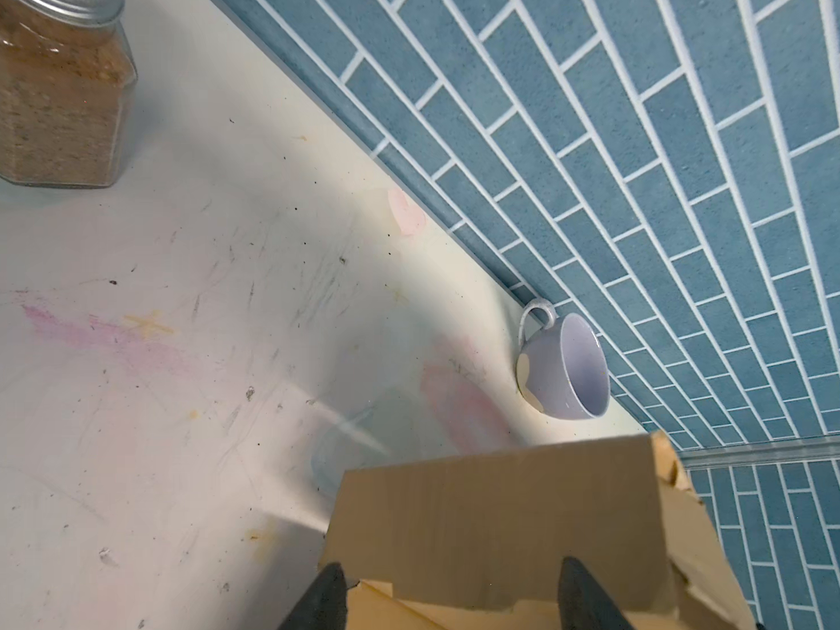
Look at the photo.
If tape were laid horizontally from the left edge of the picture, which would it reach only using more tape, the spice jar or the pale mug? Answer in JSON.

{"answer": "the pale mug"}

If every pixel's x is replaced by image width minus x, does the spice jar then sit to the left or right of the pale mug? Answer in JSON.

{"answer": "right"}

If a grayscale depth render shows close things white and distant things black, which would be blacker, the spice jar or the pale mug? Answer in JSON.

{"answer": "the pale mug"}

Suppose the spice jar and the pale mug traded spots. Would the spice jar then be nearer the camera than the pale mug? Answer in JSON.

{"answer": "no"}

